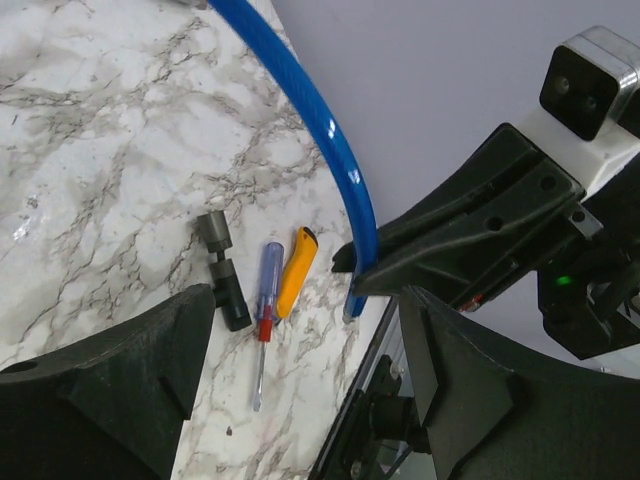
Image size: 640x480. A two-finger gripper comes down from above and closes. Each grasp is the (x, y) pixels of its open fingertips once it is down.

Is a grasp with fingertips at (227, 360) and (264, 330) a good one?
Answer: No

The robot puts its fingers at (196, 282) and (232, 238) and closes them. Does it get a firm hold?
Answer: Yes

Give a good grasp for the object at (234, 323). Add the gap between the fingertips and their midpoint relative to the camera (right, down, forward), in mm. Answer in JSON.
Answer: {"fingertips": [[197, 274], [235, 263]], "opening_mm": 53, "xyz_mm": [-112, 25, 416]}

